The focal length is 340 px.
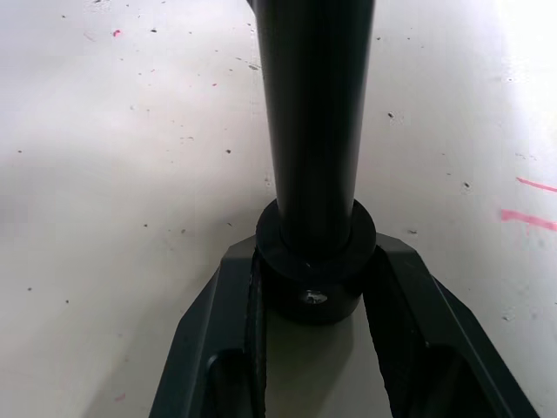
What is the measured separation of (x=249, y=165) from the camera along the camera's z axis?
0.399 feet

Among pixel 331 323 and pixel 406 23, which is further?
pixel 406 23

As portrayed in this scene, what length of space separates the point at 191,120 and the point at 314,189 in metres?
0.09

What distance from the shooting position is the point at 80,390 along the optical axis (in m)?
0.08

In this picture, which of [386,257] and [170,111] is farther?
[170,111]

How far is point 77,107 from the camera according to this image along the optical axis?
13.0 centimetres

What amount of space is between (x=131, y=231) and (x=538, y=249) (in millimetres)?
130

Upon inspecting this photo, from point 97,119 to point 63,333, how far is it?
79 millimetres

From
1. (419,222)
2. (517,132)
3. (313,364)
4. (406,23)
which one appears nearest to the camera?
(313,364)

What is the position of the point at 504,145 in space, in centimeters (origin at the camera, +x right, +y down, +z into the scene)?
(9.3, -2.6, 14.0)

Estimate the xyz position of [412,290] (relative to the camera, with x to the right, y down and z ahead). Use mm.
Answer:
(26, 16, 67)

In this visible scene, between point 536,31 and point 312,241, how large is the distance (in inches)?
8.71

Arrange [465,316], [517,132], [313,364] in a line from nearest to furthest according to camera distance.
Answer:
1. [465,316]
2. [313,364]
3. [517,132]

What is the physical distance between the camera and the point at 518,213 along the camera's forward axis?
0.12 m

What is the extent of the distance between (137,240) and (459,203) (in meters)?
0.11

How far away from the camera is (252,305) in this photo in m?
0.07

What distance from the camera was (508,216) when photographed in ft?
0.39

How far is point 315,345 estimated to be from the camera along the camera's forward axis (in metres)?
0.09

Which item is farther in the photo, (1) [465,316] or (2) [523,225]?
(2) [523,225]

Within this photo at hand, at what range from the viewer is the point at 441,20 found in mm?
197

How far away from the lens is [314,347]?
88mm

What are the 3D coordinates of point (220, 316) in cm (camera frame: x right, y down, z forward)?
(-1.1, 2.0, 6.2)

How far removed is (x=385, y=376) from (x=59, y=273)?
0.09 m
